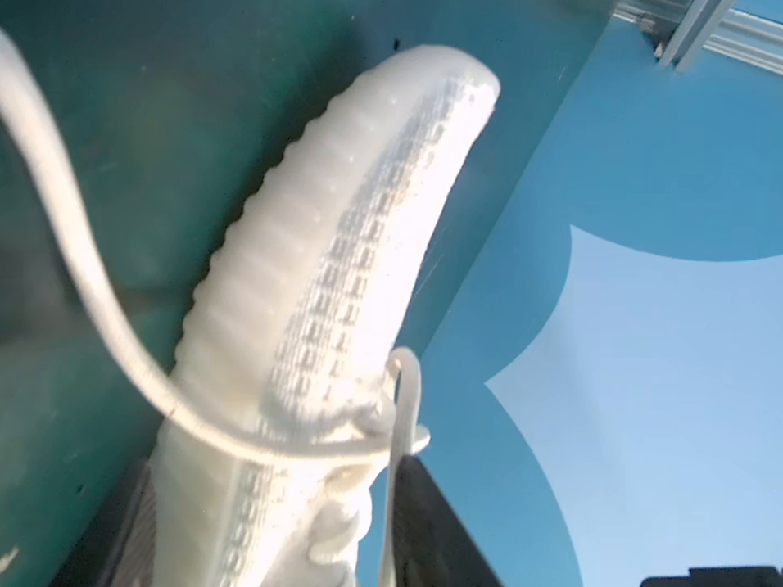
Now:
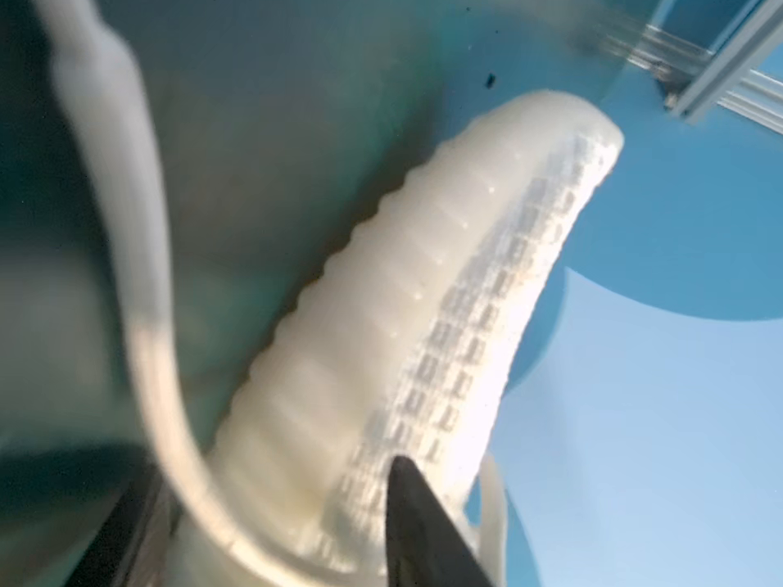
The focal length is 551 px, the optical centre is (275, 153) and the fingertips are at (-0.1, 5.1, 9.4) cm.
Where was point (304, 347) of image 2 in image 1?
[228, 268]
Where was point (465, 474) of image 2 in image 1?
[373, 360]
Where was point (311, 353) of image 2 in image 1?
[234, 272]
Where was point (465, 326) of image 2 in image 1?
[358, 239]
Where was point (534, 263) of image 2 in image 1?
[411, 184]
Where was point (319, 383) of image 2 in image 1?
[243, 295]
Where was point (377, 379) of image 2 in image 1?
[291, 288]
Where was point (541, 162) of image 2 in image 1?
[416, 103]
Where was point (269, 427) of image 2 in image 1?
[208, 334]
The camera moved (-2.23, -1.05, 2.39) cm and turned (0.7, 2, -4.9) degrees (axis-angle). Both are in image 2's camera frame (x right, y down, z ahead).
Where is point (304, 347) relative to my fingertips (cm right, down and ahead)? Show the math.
Same point in image 1: (228, 268)
Lens distortion: small
Corrected for the turn = (228, 268) rotated by (-0.7, -2, 4.9) degrees = (198, 270)
Shift in x = 198 - 304 = -106 px
Pixels from centre = 198 - 275 = -77 px
Depth = (focal length × move right - pixels from centre × move ahead) / shift = (551 × (-2.23) - (-77) × 2.39) / (-106) = (-1228.73 - (-184.03)) / (-106) = -1044.7 / (-106) = 9.9 cm
Right of the camera ≈ 0.5 cm
Down from the camera ≈ 3.2 cm
Offset = (right, down, depth) - fingertips = (0.5, 3.2, 9.9) - (-0.1, 5.1, 9.4) = (0.6, -1.9, 0.5) cm
Between the fingers? maybe
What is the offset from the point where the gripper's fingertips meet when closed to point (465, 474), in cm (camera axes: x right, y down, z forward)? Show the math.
Same point in image 1: (373, 360)
Lens distortion: small
Corrected for the turn = (373, 360) rotated by (-0.7, -2, 4.9) degrees = (335, 373)
Shift in x = 335 - 465 = -130 px
Pixels from centre = 335 - 275 = 60 px
Depth = (focal length × move right - pixels from centre × move ahead) / shift = (551 × (-2.23) - 60 × 2.39) / (-130) = (-1228.73 - 143.4) / (-130) = -1372.13 / (-130) = 10.6 cm
Right of the camera ≈ 3.6 cm
Down from the camera ≈ 5.8 cm
Offset = (right, down, depth) - fingertips = (3.6, 5.8, 10.6) - (-0.1, 5.1, 9.4) = (3.7, 0.7, 1.2) cm
Between the fingers? maybe
